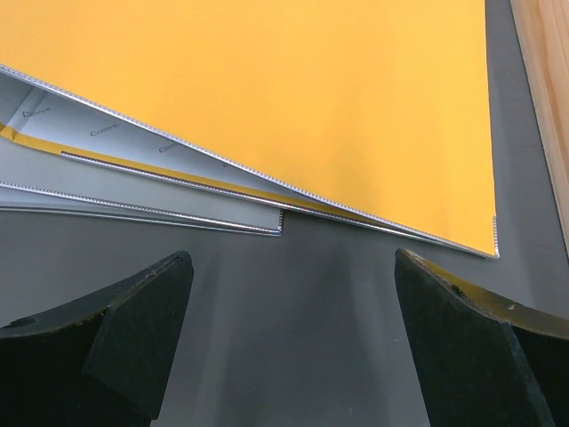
Measured along the approach axis, the fingertips are short of the yellow folder by 3.7 inches.
The range from the camera to the binder seen at [113, 193] is 7.9 inches.
Taken left-right from the claw, the binder seen at [113, 193] is located 4.1 inches left.
To line the gripper up with the yellow folder, it needs to move 1.3 inches right.
